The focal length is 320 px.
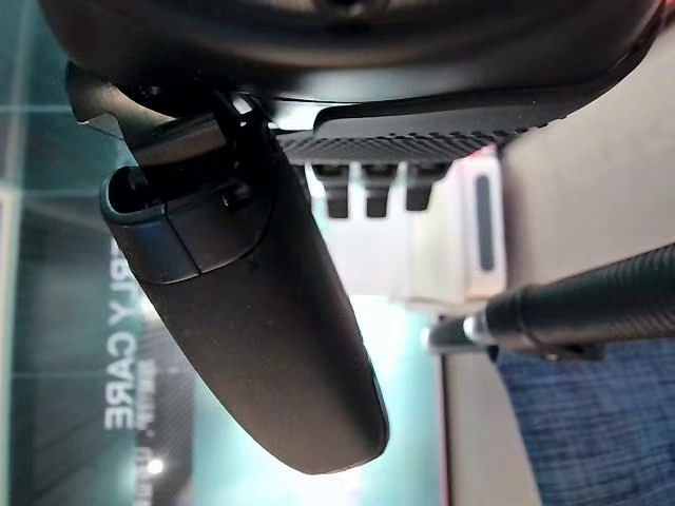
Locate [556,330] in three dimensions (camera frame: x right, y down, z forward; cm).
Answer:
(9.7, 3.0, 14.0)

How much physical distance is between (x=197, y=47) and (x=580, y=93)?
0.192ft

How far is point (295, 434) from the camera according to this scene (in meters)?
0.07

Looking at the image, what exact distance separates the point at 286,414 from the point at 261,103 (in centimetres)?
6.3

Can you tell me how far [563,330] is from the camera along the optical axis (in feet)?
0.45

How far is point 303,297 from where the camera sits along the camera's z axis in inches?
2.31

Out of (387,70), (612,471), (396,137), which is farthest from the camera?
(612,471)

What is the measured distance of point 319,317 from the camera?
0.06 m

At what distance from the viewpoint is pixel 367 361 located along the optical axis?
7.0 centimetres

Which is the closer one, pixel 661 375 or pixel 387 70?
pixel 387 70

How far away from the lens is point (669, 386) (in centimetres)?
20.0

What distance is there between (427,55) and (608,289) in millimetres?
122

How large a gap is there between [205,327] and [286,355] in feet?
0.05

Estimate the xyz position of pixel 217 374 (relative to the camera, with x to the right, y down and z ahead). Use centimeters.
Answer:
(-2.5, 2.3, 6.6)

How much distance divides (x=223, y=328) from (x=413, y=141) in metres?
0.06

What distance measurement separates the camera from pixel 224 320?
60 millimetres

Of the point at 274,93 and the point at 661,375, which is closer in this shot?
the point at 274,93

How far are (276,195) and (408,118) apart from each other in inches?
1.07

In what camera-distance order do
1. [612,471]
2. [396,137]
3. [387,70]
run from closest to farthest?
[387,70] < [396,137] < [612,471]

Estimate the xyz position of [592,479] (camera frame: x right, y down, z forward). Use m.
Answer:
(0.143, 0.121, 0.175)

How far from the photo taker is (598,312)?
12.1 cm

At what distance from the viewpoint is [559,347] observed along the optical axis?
14.9cm
